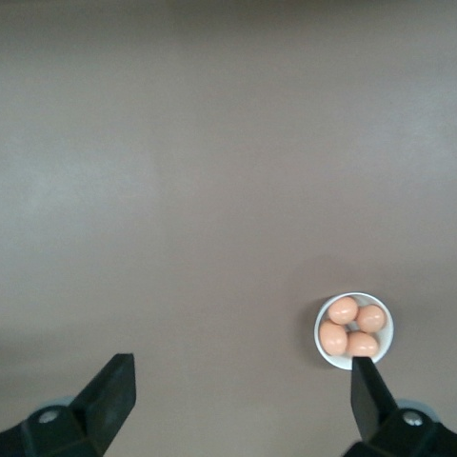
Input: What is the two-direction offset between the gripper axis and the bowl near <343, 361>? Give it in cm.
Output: 12.3 right, then 18.1 down
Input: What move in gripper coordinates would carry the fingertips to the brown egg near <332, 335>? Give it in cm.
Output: 10.6 right, then 14.0 down, then 36.7 forward
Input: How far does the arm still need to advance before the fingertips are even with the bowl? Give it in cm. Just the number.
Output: 36.7
